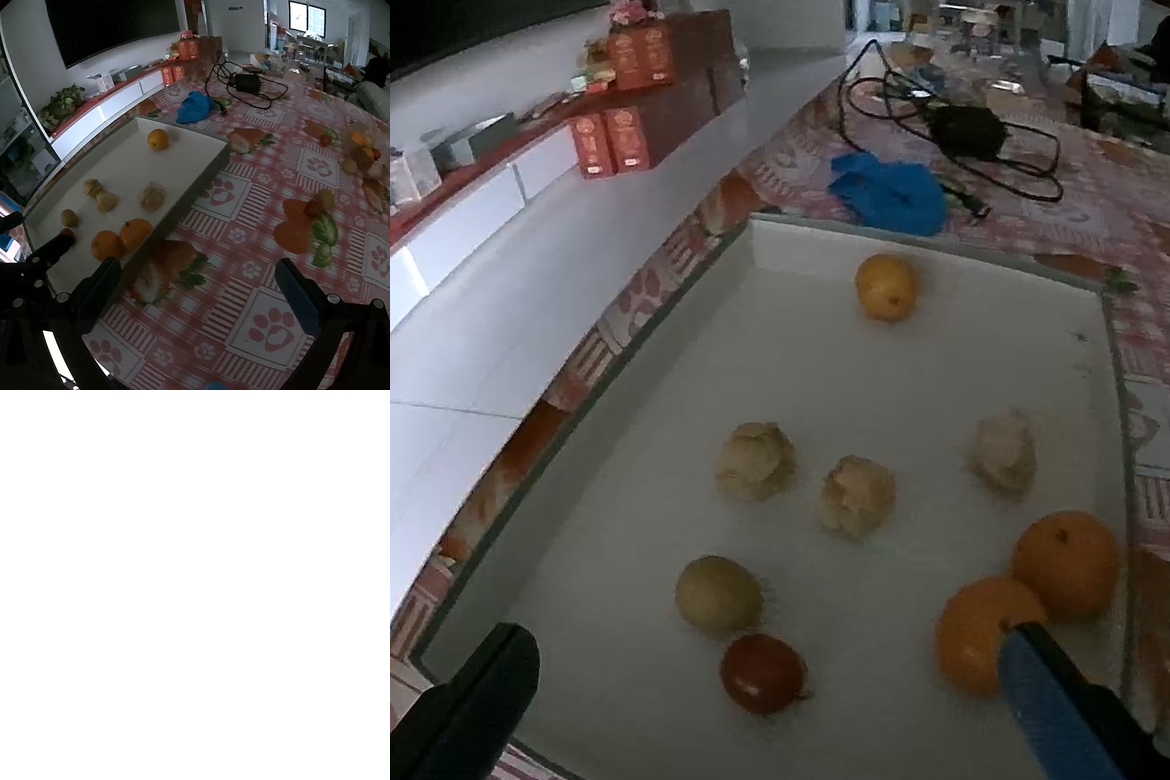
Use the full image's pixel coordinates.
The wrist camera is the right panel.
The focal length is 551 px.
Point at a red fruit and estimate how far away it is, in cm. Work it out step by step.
Location: (764, 673)
Edge pixels: (727, 695), (797, 651)
Size in the image = sqrt((797 - 727)^2 + (695 - 651)^2) = 83 px
Physical size: about 2.3 cm
Distance = focal length * physical size / size in the image = 551 * 2.3 / 83 = 15.3 cm
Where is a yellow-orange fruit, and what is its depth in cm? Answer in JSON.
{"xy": [885, 287], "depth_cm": 25.2}
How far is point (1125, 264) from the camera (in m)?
0.311
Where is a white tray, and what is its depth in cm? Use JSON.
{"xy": [871, 765], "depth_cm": 14.4}
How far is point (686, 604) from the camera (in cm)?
16.0
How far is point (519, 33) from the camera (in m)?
1.529
